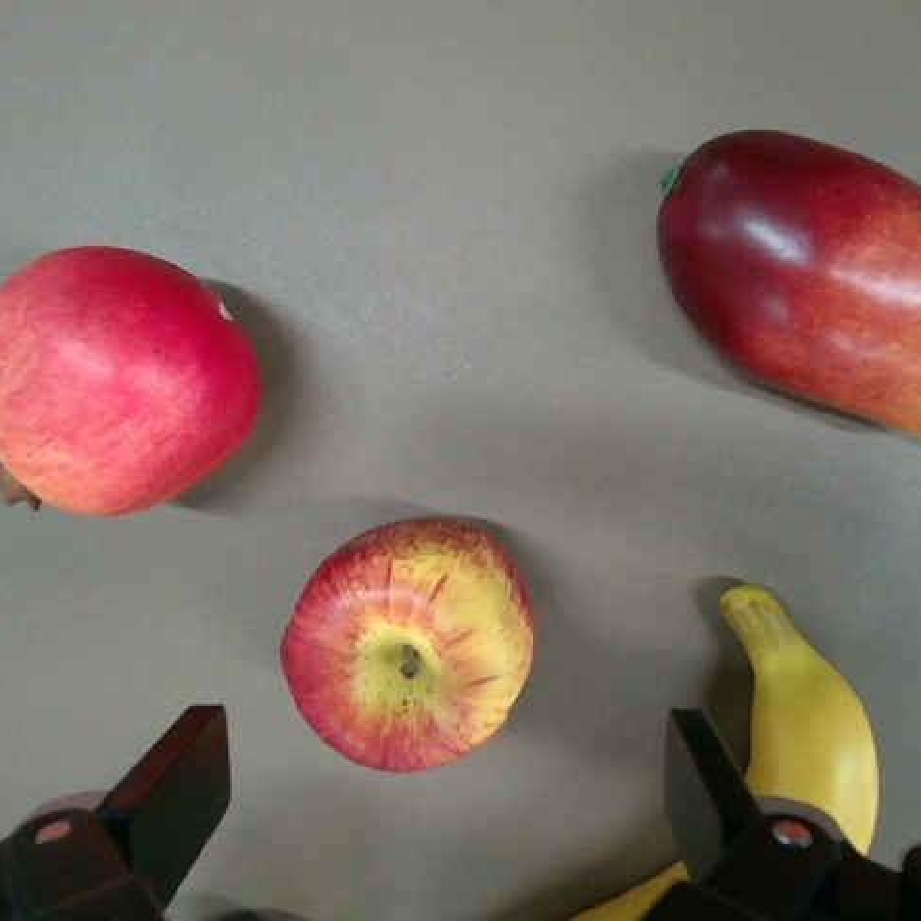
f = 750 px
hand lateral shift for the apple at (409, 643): left 0.5 in
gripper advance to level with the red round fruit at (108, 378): 1.3 in
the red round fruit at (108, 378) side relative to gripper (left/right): left
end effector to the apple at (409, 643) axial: 1.7 in
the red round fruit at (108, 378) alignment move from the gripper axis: left 3.5 in, up 3.3 in
